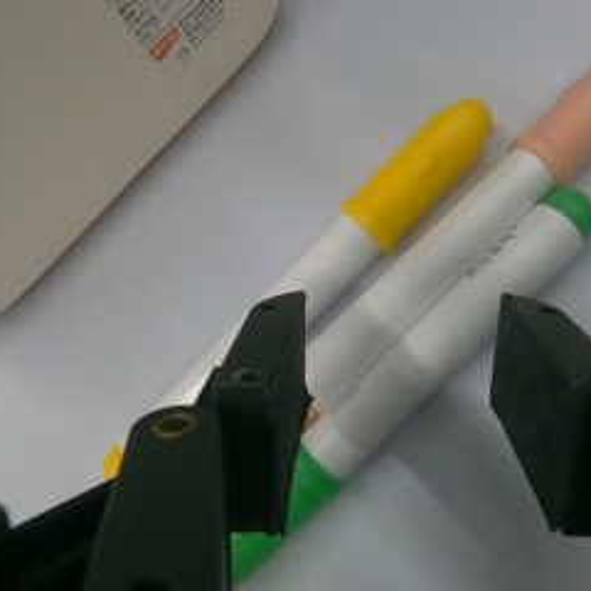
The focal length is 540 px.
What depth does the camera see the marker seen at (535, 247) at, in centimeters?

Its depth is about 12.7 cm.

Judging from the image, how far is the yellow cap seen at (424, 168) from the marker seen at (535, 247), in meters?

Just about 0.034 m.

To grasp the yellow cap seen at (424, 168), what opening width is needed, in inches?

roughly 0.6 in

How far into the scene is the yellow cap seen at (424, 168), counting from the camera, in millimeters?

Somewhere near 137 mm.

